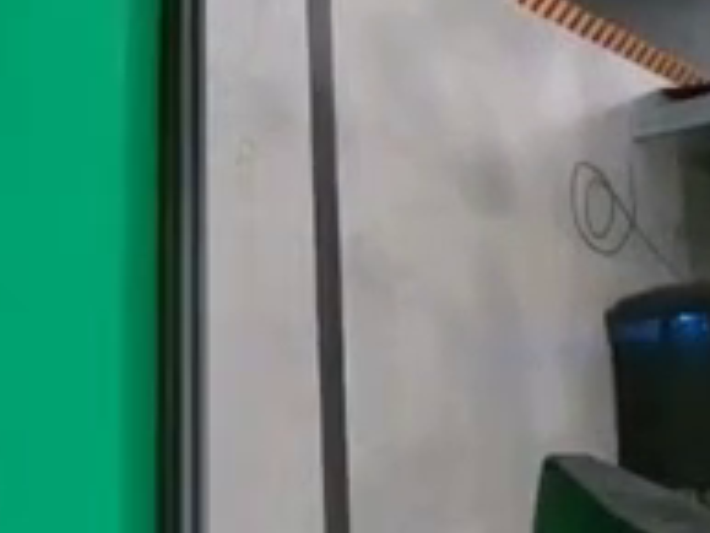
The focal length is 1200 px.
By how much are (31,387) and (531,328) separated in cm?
230.8

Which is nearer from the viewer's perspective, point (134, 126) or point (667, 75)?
point (134, 126)

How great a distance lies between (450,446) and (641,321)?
829mm

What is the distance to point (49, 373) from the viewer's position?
558 millimetres

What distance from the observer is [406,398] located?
7.664 feet

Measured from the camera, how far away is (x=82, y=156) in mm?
598

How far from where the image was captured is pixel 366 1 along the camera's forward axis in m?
2.440

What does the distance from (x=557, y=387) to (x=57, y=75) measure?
2.363 meters

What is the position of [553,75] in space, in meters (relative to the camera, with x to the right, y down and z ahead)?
(0.465, -0.464, 3.072)

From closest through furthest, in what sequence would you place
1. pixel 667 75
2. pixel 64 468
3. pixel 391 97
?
1. pixel 64 468
2. pixel 391 97
3. pixel 667 75

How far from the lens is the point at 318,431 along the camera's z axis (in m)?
2.096

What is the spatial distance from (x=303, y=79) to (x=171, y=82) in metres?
1.591

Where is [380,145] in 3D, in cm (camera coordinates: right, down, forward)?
(3.8, -23.6, 239.8)

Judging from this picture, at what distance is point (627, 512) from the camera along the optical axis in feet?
0.314

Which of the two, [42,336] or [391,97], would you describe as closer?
[42,336]

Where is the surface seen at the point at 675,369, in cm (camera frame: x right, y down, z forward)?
(73.9, 24.8, 300.2)

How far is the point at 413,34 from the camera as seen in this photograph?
2.566 meters

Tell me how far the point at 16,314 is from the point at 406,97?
6.576 feet

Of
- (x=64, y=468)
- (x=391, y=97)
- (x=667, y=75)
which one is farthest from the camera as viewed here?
(x=667, y=75)

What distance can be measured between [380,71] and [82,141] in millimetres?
1875

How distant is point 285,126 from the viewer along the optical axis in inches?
84.97

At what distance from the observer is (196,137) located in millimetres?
653

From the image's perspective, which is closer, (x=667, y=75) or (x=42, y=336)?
(x=42, y=336)
